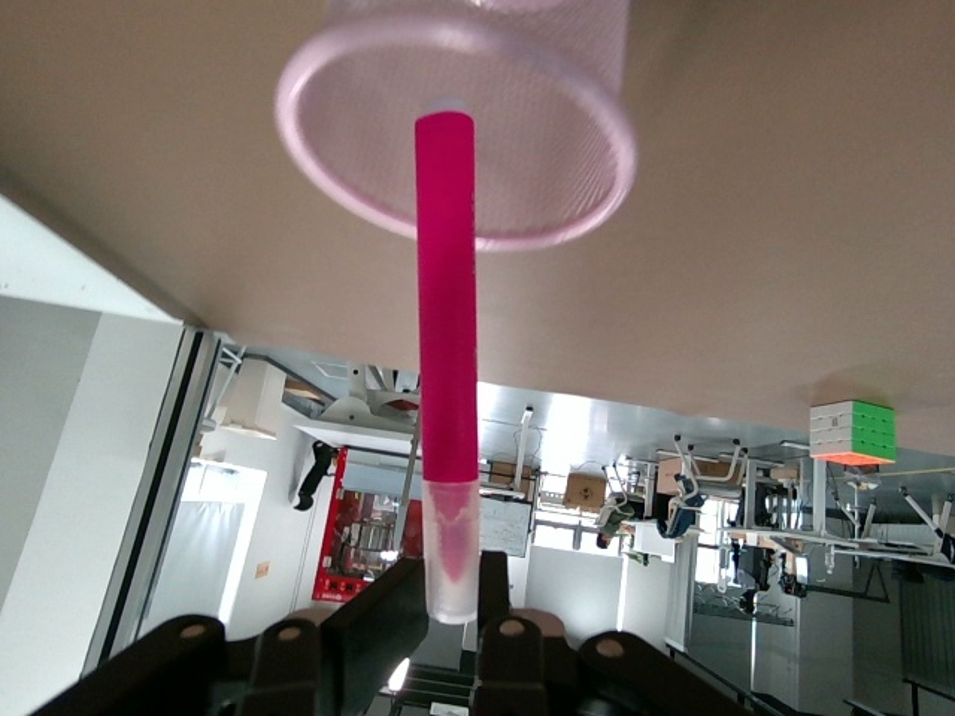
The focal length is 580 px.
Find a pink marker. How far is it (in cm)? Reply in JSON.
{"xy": [446, 336], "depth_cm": 13.5}
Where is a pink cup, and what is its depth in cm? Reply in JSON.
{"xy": [461, 134], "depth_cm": 13.6}
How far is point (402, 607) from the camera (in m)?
0.136
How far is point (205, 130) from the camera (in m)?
0.305
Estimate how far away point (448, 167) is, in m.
0.135
